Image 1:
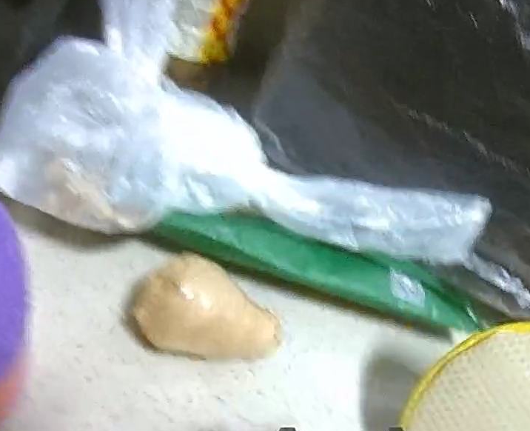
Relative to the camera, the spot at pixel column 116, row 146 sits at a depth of 8.6 inches.
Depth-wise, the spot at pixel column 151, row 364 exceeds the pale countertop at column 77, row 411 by 1.1 inches.
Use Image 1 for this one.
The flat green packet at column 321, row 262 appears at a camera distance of 10.1 inches.
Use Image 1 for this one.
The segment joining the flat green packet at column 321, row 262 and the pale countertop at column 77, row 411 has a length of 5.1 inches.
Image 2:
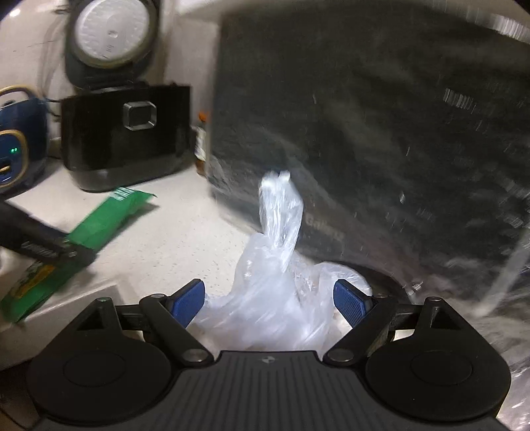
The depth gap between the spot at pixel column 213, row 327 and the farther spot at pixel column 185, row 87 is 7.9 inches.
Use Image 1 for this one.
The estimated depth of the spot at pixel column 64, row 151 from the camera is 8.3 inches.
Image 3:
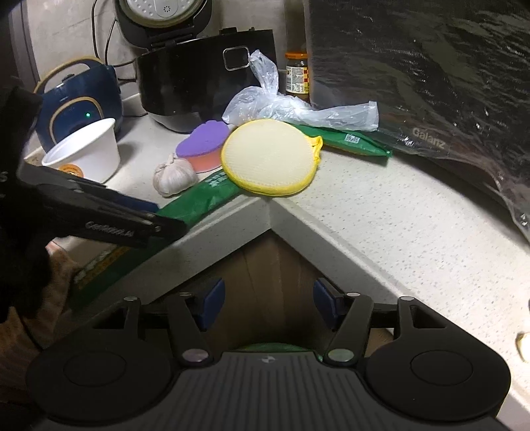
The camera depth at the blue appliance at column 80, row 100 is 12.4 inches.
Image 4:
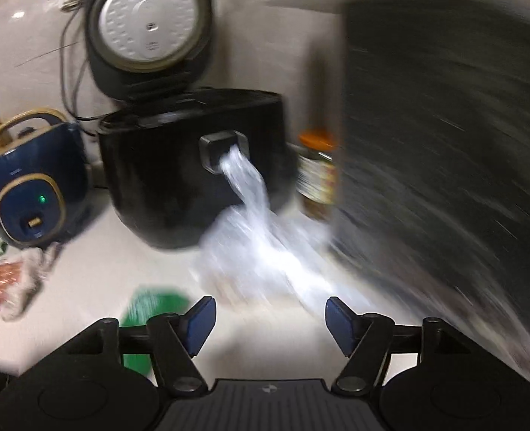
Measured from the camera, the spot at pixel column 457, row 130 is 4.7 inches away.
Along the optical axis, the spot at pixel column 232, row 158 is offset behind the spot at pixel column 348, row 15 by 6.0 inches.
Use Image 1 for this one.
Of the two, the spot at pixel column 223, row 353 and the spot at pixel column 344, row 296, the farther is the spot at pixel column 344, row 296.
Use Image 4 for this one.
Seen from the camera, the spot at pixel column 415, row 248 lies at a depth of 7.3 inches.
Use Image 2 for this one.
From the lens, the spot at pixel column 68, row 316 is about 6.4 inches away.
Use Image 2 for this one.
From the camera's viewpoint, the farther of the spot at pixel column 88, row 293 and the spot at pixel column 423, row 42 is the spot at pixel column 88, row 293.
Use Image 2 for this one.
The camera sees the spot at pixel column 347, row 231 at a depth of 7.9 inches.
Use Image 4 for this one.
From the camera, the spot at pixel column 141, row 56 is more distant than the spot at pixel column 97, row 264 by 4.0 inches.
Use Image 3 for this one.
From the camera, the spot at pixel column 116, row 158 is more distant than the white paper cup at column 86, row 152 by 2.7 inches.
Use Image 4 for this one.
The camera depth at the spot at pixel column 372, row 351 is 2.5 inches.
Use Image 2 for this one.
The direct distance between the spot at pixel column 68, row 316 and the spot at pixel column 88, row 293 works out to 1.4 inches.
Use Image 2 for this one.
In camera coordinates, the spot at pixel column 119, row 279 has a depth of 8.2 inches.
